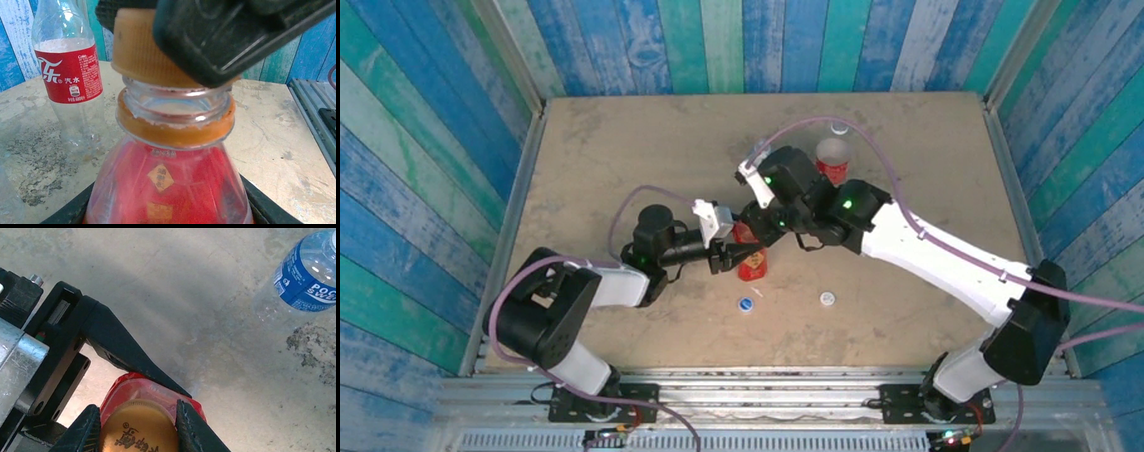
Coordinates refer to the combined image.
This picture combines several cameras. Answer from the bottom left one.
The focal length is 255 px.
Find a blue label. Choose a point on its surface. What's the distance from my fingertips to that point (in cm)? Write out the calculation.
Where the fingertips would meet: at (138, 417), depth: about 9.6 cm
Blue label: at (307, 275), depth: about 21.4 cm
Forward = object depth - fingertip depth = 21.4 - 9.6 = 11.8 cm
Right of the fingertips: about 14.5 cm
Down from the fingertips: about -7.9 cm
Straight-line distance = sqrt(forward^2 + right^2 + down^2) = sqrt(11.8^2 + 14.5^2 + (-7.9)^2) = 20.3 cm
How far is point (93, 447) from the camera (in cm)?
8.1
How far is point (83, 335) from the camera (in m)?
0.157
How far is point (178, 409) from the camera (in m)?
0.089
